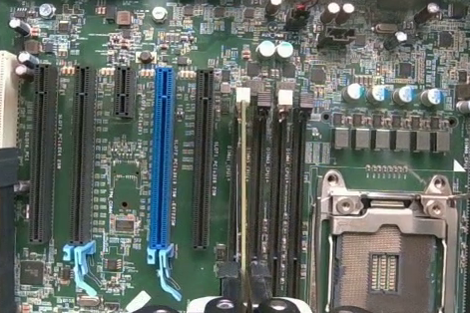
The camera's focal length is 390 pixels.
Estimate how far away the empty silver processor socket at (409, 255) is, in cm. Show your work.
Actual size ≈ 6.8 cm
Endpoints: (329, 252), (457, 258)
Size in the image = √((457 - 329)² + (258 - 252)²) = 128 px
Distance from the camera = focal length × actual size / size in the image = 390 × 6.8 / 128 = 20.7 cm
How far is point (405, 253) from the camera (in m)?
0.202
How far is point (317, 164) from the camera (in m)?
0.204
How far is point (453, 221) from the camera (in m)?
0.203
